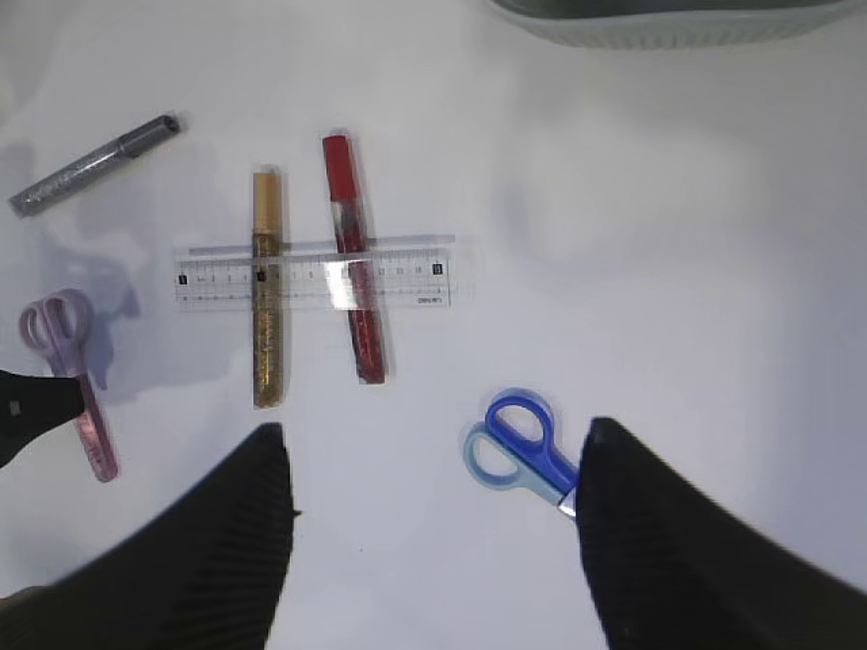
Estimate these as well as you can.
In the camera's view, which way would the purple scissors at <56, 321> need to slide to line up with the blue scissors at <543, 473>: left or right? right
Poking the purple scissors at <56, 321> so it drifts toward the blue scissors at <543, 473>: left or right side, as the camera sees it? left
